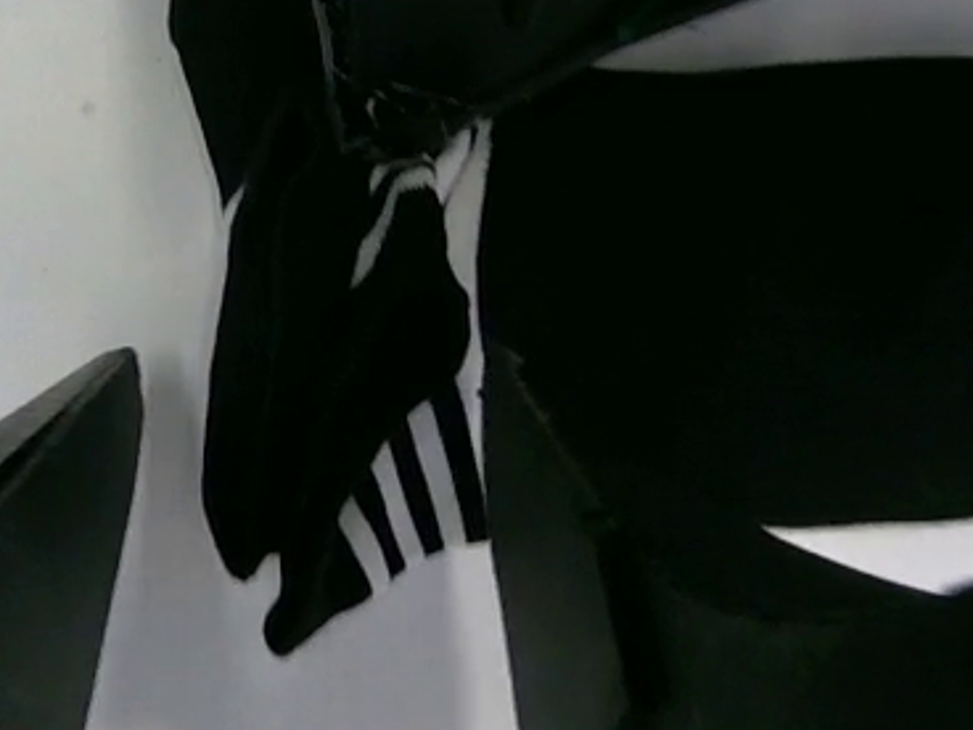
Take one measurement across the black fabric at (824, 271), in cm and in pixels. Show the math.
Physical size ≈ 7.6 cm
Edges: (824, 64), (824, 522)
Size in the image = 522 − 64 = 458 px
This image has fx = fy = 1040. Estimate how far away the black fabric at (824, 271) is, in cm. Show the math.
Depth = focal length × physical size / size in the image = 1040 × 7.6 / 458 = 17.3 cm
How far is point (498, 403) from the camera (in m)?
0.137
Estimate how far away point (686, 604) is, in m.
0.065
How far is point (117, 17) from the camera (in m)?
0.155
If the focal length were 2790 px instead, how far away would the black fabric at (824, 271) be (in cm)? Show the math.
Depth = focal length × physical size / size in the image = 2790 × 7.6 / 458 = 46.3 cm
